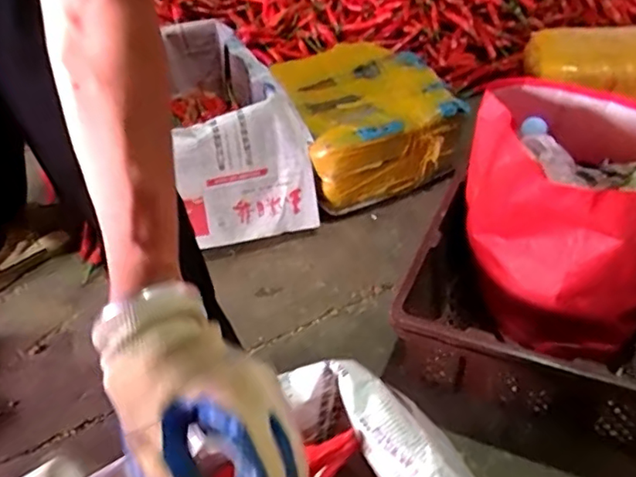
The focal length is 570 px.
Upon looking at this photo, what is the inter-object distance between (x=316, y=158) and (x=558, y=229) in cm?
46.2

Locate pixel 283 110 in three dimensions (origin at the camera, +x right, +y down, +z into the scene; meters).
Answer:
(-0.060, -0.220, 0.982)

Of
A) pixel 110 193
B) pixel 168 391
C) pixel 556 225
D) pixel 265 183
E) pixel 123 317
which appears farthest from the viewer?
pixel 265 183

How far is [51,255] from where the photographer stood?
1061 millimetres

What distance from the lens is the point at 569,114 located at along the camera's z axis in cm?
79.8

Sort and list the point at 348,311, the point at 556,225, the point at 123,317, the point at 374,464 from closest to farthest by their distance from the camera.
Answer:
the point at 123,317 → the point at 374,464 → the point at 556,225 → the point at 348,311

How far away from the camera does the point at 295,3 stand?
1.62 meters

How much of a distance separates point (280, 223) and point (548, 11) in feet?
3.32

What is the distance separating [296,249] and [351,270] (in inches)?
4.83

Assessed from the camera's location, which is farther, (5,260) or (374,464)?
(5,260)

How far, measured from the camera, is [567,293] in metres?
0.70

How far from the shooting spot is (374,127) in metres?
1.00

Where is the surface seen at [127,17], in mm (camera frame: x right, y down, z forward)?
(-111, -129, 334)

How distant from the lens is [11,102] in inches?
19.81

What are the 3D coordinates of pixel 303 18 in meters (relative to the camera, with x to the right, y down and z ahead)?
(-0.041, -0.614, 1.595)

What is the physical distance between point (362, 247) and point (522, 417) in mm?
375

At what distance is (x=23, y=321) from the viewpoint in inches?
36.94

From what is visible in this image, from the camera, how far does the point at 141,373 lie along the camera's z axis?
0.28 m

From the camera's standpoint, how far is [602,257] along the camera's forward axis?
2.107 feet

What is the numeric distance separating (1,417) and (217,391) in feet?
2.25

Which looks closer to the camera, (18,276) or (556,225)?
(556,225)

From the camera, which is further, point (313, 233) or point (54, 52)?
point (313, 233)

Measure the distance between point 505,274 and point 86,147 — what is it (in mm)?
561
